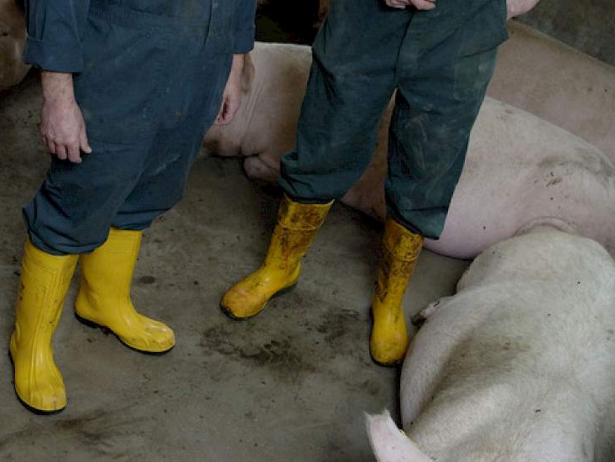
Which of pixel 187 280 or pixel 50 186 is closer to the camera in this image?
pixel 50 186

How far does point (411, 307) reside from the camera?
3.52 meters

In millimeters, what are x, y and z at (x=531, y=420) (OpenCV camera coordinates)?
(563, 476, 2287)

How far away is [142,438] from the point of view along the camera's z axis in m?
2.64

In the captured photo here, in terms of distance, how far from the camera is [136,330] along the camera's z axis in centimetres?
290

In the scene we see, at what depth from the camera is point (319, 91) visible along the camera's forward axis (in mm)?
2855

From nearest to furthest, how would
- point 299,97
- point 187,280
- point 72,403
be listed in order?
point 72,403, point 187,280, point 299,97

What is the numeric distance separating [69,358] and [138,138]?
919 millimetres

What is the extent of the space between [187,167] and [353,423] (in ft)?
3.24

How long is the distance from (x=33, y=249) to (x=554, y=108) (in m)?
2.72

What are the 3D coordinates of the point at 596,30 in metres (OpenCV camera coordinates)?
(1.52, -1.05, 4.76)

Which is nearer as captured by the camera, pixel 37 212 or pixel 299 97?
pixel 37 212

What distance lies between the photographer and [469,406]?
237cm

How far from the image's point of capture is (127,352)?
9.60 ft

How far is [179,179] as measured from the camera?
2549 millimetres

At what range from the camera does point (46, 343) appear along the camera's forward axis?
2631 millimetres

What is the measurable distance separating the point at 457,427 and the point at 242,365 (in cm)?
92

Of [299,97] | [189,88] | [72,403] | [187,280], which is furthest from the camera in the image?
[299,97]

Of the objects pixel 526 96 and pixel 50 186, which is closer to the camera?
pixel 50 186

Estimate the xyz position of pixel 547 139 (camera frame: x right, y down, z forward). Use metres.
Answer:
(0.99, -0.38, 3.77)

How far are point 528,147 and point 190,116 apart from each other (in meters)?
1.84

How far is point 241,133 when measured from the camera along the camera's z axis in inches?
158

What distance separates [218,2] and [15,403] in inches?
50.5
